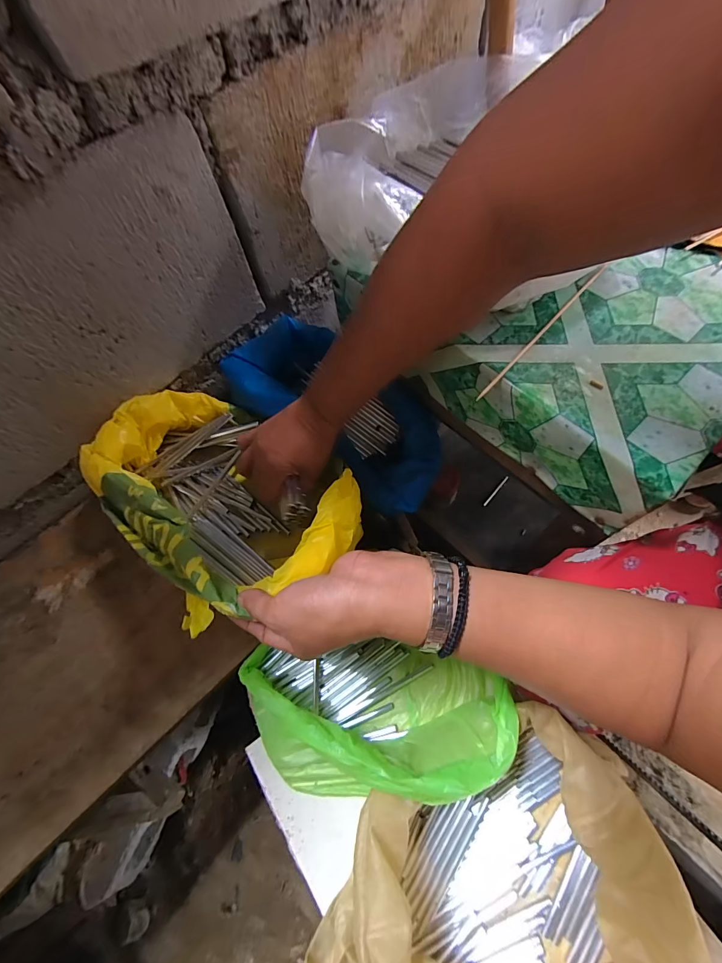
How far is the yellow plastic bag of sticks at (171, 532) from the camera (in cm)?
38.9
